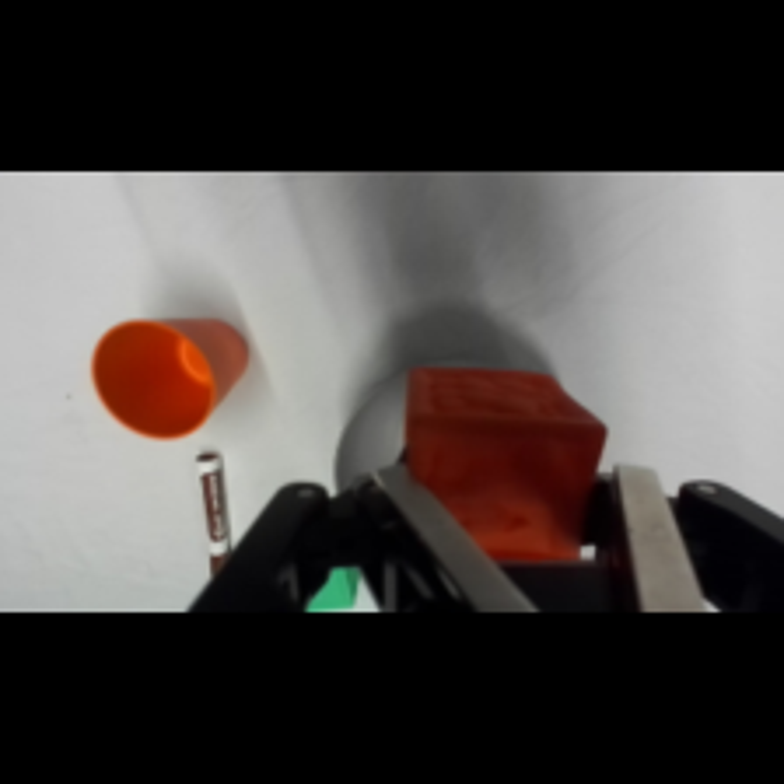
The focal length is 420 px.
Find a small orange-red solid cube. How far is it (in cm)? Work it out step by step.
Position in the image: (509, 456)
Opposite edges: (408, 459), (597, 470)
Apparent size = √((597 − 408)² + (470 − 459)²) = 189 px
Physical size ≈ 5.0 cm
Depth = focal length × physical size ÷ apparent size = 420 × 5.0 ÷ 189 = 11.1 cm
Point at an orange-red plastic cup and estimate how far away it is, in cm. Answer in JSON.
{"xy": [159, 379], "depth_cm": 31.5}
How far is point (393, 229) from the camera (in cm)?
30.3
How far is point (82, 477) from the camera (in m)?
0.381
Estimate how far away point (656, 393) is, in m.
0.326
